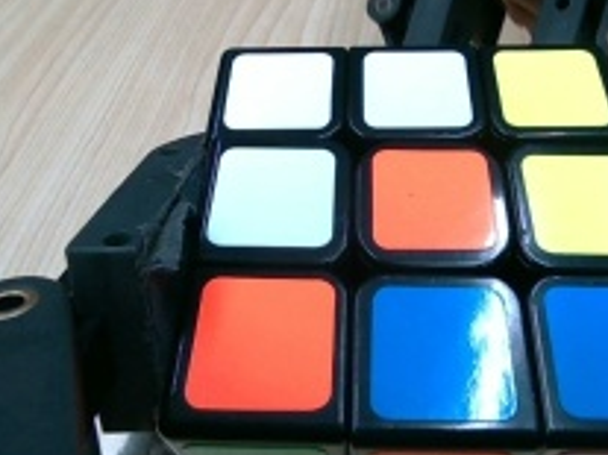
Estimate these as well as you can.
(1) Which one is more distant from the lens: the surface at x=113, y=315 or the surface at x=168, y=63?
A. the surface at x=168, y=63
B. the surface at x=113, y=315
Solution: A. the surface at x=168, y=63
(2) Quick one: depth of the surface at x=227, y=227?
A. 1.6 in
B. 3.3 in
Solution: B. 3.3 in
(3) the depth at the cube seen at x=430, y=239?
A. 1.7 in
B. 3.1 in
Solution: B. 3.1 in
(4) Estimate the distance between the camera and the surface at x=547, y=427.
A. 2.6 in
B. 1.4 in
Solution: A. 2.6 in
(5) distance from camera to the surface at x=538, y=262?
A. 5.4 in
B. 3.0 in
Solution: B. 3.0 in
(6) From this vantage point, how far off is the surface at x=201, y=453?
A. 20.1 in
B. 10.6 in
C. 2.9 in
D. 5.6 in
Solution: C. 2.9 in
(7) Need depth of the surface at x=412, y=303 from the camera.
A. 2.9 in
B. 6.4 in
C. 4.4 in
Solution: A. 2.9 in
